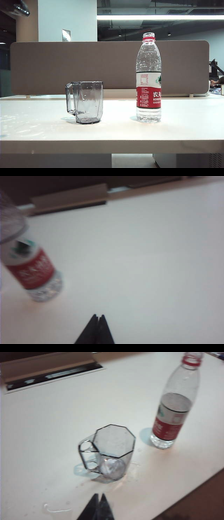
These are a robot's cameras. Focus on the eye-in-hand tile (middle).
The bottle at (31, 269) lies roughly 19.2 cm from the fingertips.
